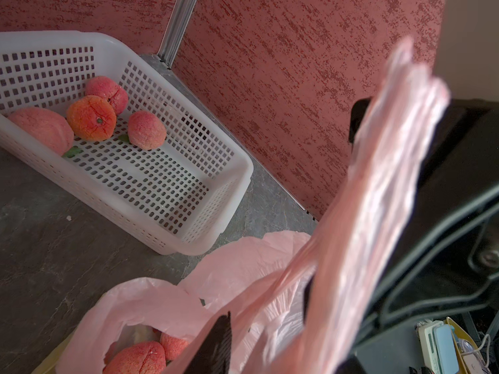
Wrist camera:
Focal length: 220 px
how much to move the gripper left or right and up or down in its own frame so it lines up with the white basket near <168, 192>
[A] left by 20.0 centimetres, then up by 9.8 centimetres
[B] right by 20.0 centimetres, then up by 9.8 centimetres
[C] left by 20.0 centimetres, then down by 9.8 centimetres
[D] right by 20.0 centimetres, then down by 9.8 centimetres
[C] left by 20.0 centimetres, then down by 9.8 centimetres
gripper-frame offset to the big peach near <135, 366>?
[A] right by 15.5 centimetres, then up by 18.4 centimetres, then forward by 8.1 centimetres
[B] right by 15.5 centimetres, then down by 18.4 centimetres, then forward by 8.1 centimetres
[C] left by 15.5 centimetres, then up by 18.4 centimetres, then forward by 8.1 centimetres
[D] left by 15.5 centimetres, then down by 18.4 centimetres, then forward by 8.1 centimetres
[D] left by 15.5 centimetres, then down by 18.4 centimetres, then forward by 8.1 centimetres
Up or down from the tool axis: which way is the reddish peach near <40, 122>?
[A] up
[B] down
[A] up
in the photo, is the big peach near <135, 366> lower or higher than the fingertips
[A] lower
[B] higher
[A] lower
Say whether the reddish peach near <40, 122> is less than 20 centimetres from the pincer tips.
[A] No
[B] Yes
[A] No
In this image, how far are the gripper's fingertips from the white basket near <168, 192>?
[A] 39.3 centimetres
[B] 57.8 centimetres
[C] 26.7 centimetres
[A] 39.3 centimetres
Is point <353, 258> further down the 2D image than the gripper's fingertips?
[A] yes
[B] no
[B] no
